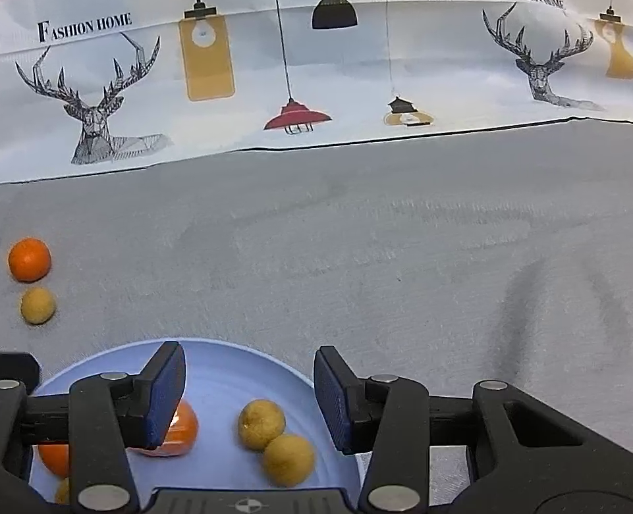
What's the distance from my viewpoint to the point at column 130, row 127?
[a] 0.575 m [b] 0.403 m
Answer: a
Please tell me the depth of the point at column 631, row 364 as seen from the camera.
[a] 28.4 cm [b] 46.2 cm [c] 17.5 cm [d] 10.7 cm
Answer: a
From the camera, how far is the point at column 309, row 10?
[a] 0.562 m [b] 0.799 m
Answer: a
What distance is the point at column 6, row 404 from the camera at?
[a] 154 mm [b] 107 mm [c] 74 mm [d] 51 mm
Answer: c
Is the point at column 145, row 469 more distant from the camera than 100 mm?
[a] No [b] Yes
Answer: b
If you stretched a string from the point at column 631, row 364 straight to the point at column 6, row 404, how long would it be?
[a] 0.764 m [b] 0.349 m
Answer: b
